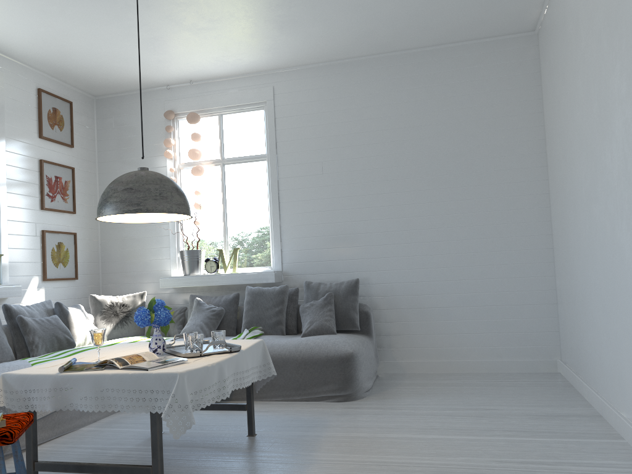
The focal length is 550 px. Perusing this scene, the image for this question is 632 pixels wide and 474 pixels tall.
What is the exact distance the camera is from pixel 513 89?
6.01m

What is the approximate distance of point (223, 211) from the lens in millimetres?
6869

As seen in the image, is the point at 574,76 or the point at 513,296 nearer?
the point at 574,76

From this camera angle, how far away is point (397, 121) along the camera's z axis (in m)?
6.32

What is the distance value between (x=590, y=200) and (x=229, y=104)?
14.4ft

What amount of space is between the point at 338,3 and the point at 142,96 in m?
3.23

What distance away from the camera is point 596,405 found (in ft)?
14.0

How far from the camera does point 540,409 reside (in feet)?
14.3

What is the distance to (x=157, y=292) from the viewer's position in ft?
23.0

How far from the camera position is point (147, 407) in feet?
9.14

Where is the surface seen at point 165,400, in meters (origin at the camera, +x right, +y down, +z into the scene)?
(-0.76, 0.78, 2.76)

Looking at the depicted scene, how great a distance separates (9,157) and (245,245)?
9.01ft

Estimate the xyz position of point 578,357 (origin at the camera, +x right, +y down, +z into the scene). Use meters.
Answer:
(2.36, 0.99, 4.92)

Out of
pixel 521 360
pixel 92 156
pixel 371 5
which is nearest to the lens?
pixel 371 5

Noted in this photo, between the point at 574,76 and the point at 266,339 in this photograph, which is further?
the point at 266,339

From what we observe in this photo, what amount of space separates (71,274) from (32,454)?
4.02m

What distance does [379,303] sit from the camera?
6.30m

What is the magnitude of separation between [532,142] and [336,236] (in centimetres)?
241

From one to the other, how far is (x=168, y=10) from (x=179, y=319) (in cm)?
332

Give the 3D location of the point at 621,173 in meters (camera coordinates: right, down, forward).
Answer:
(1.87, -0.45, 3.34)

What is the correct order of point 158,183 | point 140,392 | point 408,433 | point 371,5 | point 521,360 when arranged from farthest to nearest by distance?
1. point 521,360
2. point 371,5
3. point 408,433
4. point 158,183
5. point 140,392

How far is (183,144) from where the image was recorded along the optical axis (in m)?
7.06

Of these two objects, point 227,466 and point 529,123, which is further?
point 529,123
